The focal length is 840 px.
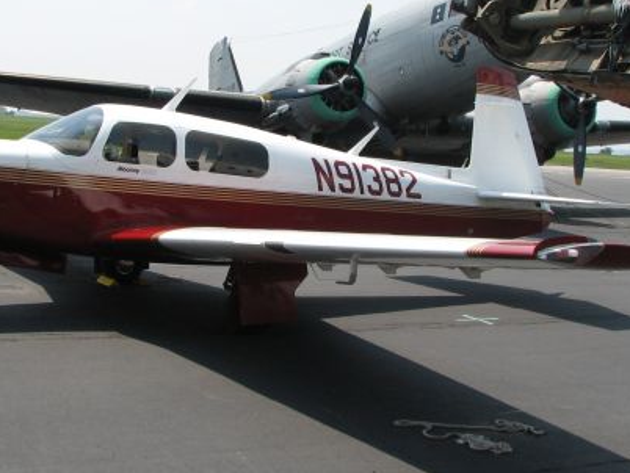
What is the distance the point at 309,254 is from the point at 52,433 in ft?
7.49

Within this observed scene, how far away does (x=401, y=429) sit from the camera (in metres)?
5.50

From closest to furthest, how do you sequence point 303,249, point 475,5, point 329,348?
point 475,5 < point 303,249 < point 329,348

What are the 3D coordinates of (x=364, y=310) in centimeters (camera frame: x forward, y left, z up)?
(923, -53, -80)

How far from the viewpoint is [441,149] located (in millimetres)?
21781

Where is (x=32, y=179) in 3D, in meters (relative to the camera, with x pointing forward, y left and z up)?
(7.73, 2.64, 0.53)

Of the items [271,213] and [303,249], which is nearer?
[303,249]

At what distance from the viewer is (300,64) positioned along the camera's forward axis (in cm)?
1983

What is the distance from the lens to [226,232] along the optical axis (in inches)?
294

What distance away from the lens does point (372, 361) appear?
283 inches

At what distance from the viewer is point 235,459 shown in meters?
4.75

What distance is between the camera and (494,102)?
35.6 feet

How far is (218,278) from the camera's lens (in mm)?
10504

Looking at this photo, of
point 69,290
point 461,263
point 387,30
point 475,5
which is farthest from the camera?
point 387,30

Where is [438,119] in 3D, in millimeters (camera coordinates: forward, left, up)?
(21041, -3058, 2912)

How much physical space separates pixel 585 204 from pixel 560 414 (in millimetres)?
5428

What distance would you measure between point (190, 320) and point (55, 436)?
3.32 metres

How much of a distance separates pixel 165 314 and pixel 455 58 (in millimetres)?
12046

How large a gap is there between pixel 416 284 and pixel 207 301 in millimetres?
3102

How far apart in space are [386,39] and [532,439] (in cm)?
1574

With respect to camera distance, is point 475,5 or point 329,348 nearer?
point 475,5

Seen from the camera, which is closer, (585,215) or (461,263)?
(461,263)

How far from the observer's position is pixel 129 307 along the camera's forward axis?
8453mm
